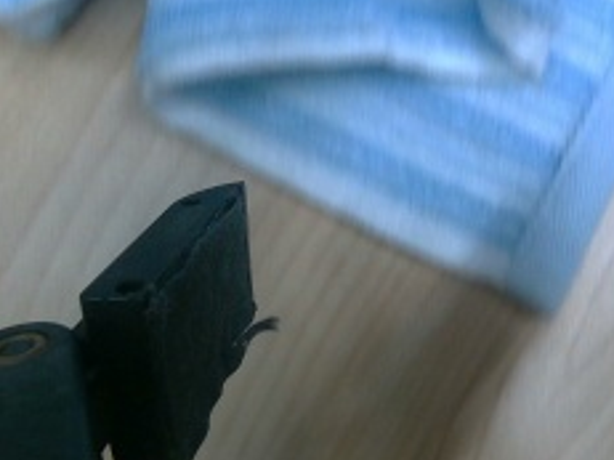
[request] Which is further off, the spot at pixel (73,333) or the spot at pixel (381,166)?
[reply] the spot at pixel (381,166)
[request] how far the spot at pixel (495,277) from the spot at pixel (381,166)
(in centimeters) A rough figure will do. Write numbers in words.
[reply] four centimetres
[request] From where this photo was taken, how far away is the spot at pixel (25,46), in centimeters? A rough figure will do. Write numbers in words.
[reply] fifteen centimetres
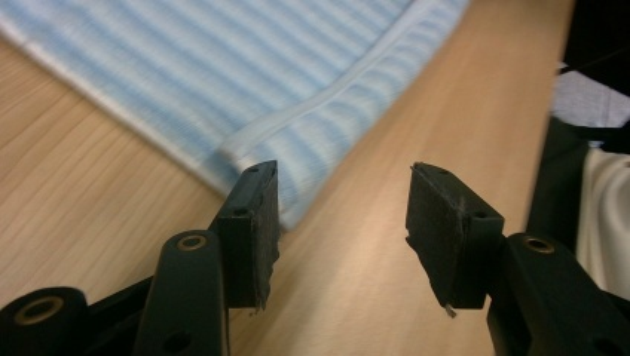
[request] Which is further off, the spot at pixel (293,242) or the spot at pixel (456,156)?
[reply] the spot at pixel (456,156)
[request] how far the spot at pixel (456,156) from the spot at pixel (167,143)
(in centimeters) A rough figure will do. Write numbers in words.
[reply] seventeen centimetres
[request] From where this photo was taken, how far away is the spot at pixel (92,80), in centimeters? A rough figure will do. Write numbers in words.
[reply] sixteen centimetres
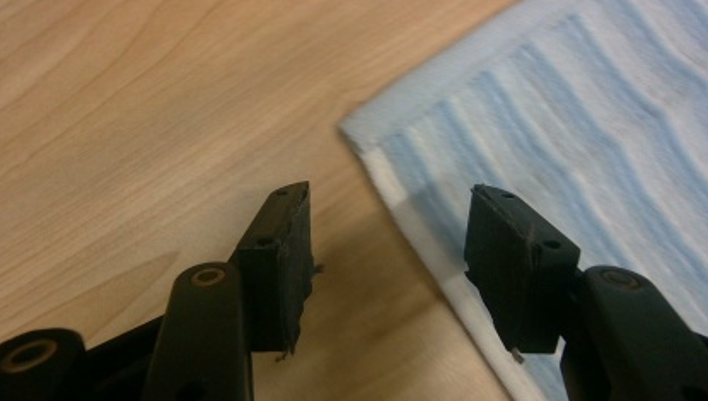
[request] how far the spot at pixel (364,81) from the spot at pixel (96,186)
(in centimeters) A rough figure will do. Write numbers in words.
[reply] ten centimetres
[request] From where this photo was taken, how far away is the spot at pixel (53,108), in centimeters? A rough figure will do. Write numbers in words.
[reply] thirteen centimetres
